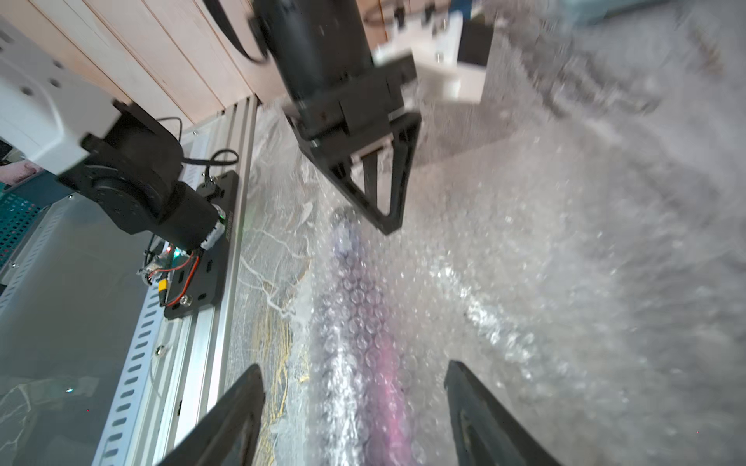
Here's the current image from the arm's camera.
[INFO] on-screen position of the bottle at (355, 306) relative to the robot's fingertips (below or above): above
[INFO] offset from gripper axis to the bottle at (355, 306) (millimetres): left by 4, down by 68
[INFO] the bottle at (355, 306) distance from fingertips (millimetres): 130
